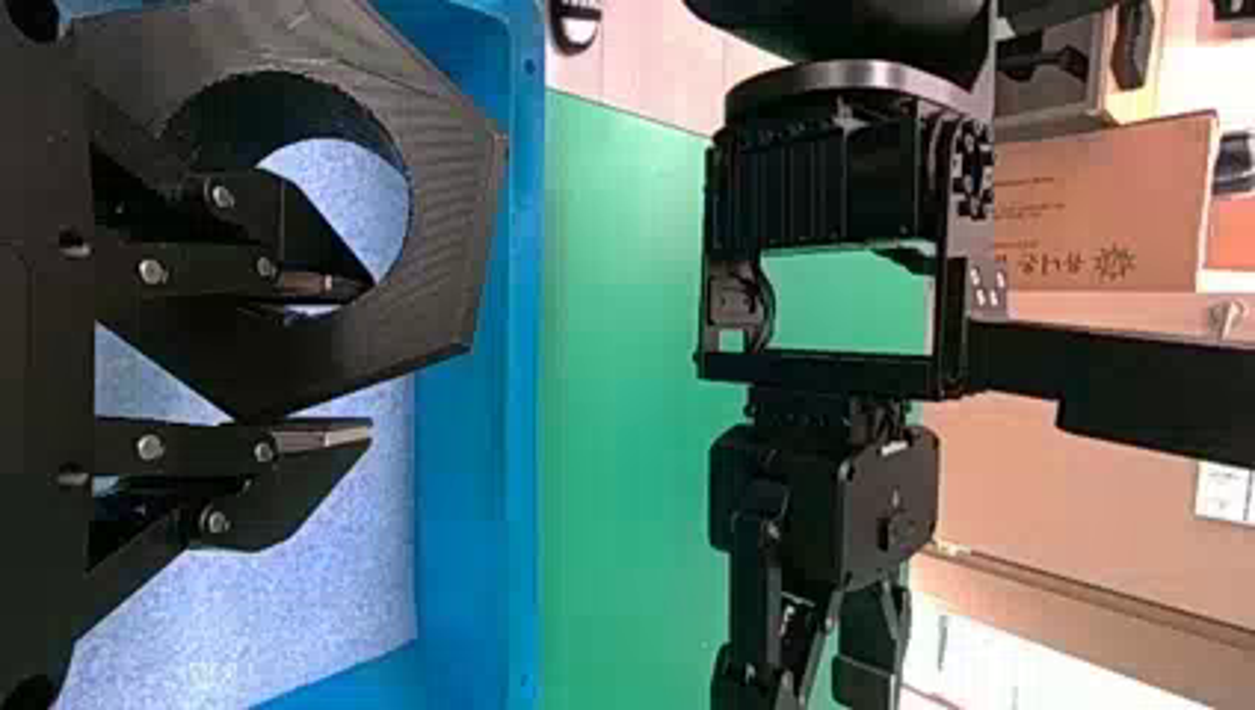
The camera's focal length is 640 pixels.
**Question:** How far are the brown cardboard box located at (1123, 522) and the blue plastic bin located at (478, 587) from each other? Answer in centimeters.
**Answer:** about 219.3 cm

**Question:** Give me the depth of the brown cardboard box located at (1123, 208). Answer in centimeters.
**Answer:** about 193.4 cm

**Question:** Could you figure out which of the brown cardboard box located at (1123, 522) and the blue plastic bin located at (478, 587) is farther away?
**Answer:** the brown cardboard box

